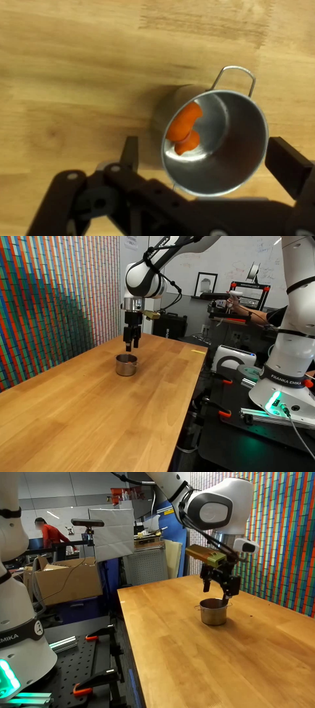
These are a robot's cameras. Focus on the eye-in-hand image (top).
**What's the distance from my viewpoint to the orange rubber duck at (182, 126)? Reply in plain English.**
The range from the camera to the orange rubber duck at (182, 126) is 23.3cm.

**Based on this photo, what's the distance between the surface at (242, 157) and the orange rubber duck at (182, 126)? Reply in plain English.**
Straight-line distance, the surface at (242, 157) to the orange rubber duck at (182, 126): 6.8cm.

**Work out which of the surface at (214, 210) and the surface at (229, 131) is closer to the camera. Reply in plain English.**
Comparing how far the surface at (214, 210) and the surface at (229, 131) are from the camera, the nearer is the surface at (214, 210).

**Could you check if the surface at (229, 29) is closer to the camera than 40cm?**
Yes.

